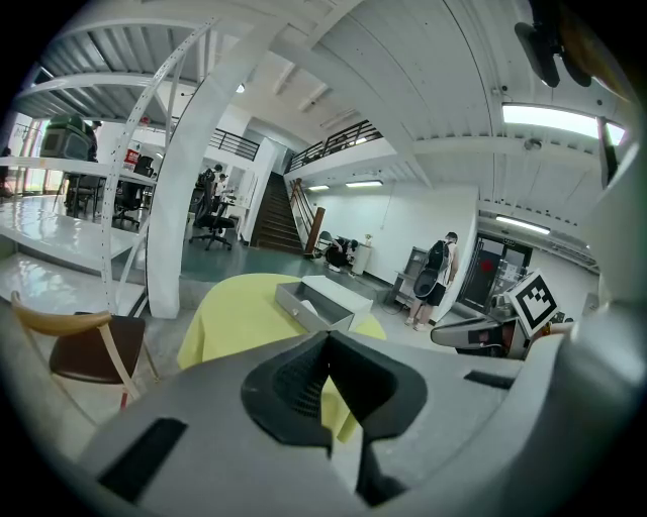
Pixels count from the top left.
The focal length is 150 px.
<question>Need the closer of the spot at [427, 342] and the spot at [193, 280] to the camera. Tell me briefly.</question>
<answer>The nearer one is the spot at [193, 280].</answer>
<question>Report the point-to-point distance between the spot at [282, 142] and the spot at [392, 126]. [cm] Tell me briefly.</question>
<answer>Best guess: 736 cm.</answer>
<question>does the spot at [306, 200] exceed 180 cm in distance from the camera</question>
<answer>yes</answer>
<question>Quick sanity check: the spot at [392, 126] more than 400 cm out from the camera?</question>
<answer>no</answer>
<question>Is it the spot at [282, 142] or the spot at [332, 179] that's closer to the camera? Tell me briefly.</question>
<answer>Closer: the spot at [332, 179]</answer>
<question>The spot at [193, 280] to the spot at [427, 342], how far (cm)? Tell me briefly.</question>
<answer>Straight line: 290 cm.</answer>
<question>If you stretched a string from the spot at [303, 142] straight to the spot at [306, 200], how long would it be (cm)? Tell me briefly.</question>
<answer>512 cm or so.</answer>
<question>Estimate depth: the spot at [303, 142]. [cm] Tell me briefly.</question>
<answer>Approximately 702 cm.</answer>
